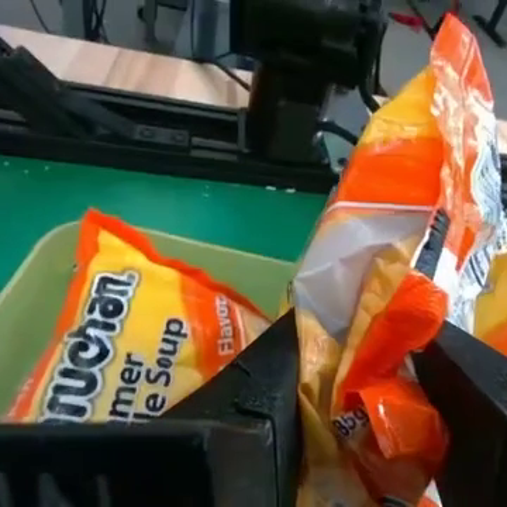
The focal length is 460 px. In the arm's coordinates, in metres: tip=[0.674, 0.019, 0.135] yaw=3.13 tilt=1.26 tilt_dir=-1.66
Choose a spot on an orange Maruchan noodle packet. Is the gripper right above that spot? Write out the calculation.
Orange Maruchan noodle packet: pixel (440, 185)
Where the gripper would land: (367, 327)
Error right in the picture ≈ 0.004 m
Error up in the picture ≈ 0.007 m
Picture right, in the arm's axes = (cos(yaw), sin(yaw)) = (cos(3.13), sin(3.13)) = (-1.000, 0.012)
Picture up, in the arm's axes = (-sin(yaw), cos(yaw)) = (-0.012, -1.000)
Move = error right × picture right + error up × picture up = 0.004 × (-1.000, 0.012) + 0.007 × (-0.012, -1.000) = (-0.004, -0.007) m
Goal = tip + move = (0.674, 0.019) + (-0.004, -0.007) = (0.670, 0.012) m
Distance to move = √((-0.004)² + (-0.007)²) = 0.008 m
Lined up (within 0.02 m)? 0.008 < 0.02, so yes
